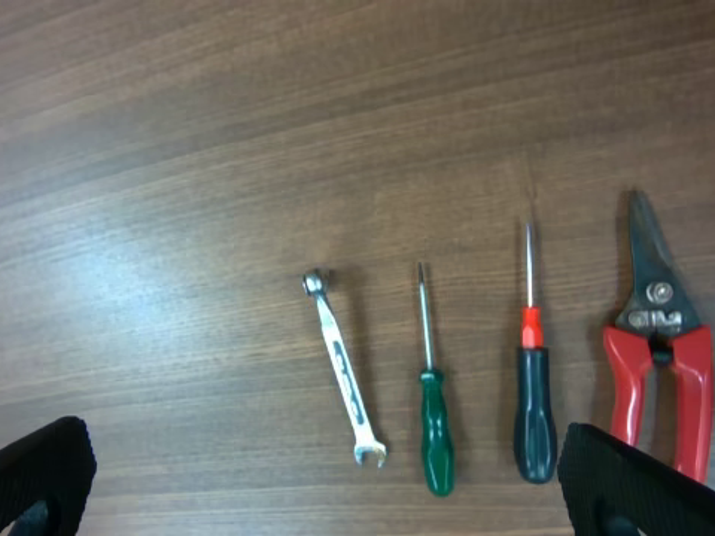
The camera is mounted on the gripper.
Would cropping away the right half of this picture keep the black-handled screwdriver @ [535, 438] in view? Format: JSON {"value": "no"}
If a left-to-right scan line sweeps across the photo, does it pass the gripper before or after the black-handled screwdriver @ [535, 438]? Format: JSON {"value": "before"}
